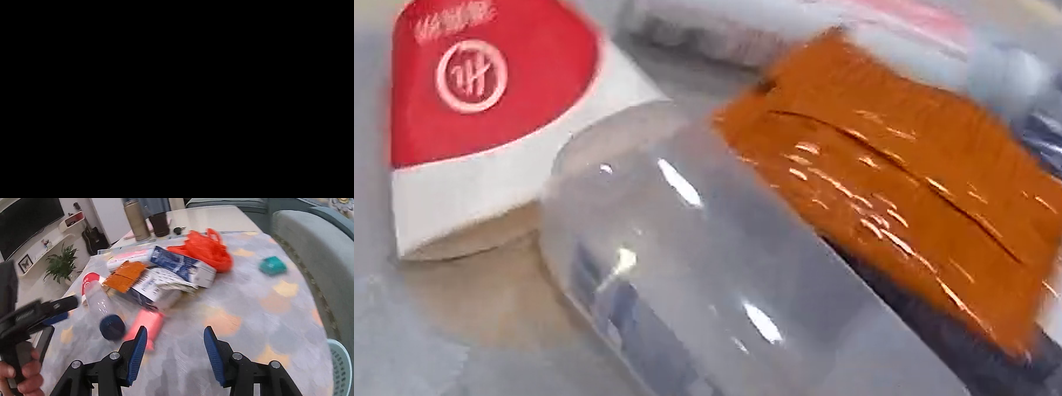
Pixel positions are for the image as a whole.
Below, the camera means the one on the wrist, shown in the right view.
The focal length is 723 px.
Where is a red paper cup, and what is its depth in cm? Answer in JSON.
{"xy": [483, 102], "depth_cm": 17.6}
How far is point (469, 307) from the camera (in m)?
0.175
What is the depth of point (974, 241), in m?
0.203
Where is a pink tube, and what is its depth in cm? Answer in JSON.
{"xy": [817, 4], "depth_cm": 24.6}
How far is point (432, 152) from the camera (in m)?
0.167
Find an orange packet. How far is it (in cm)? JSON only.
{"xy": [912, 171], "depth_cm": 20.9}
